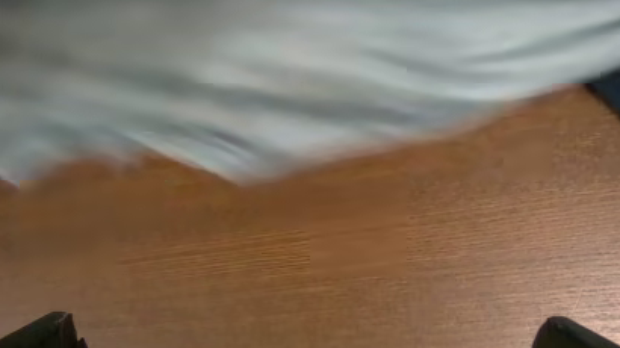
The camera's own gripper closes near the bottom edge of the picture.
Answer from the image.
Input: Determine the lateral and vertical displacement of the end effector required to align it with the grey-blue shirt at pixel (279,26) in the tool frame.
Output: 18 mm left; 21 mm up.
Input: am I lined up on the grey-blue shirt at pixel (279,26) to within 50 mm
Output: Yes.
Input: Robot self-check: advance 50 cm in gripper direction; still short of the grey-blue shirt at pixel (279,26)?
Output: No.
